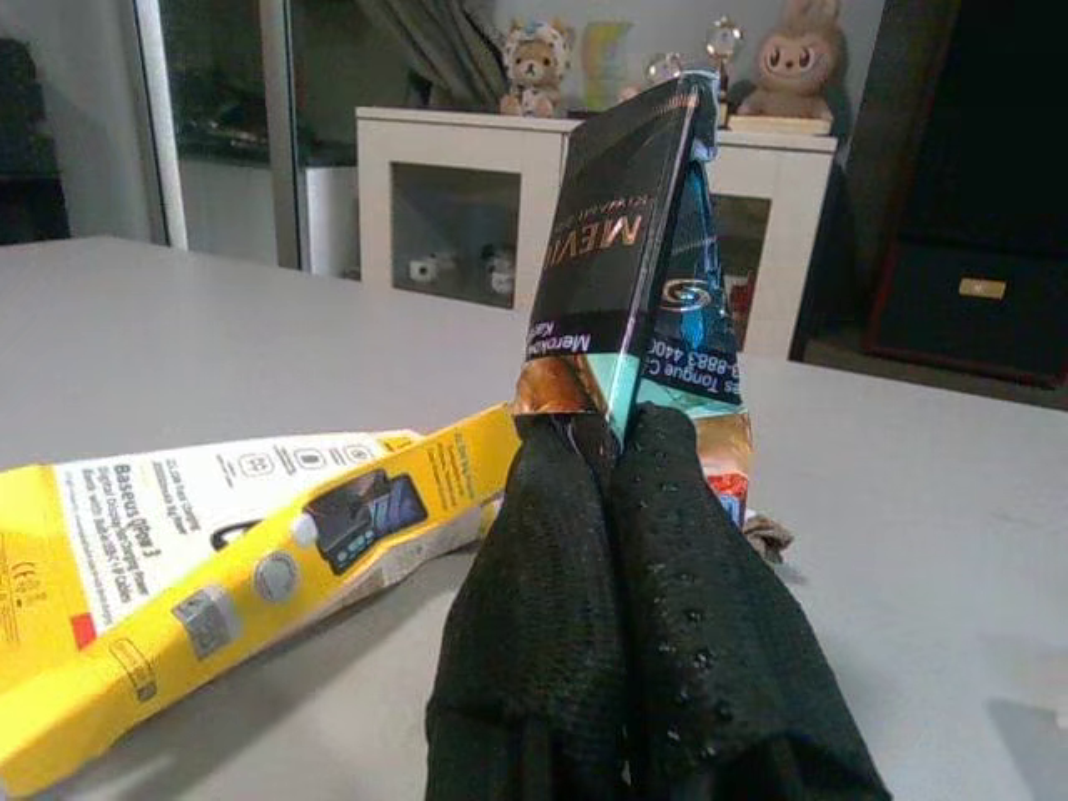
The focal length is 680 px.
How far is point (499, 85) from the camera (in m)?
1.388
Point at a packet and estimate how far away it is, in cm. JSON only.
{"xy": [628, 317], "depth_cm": 10.2}
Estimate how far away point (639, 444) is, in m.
0.093
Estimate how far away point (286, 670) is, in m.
0.226
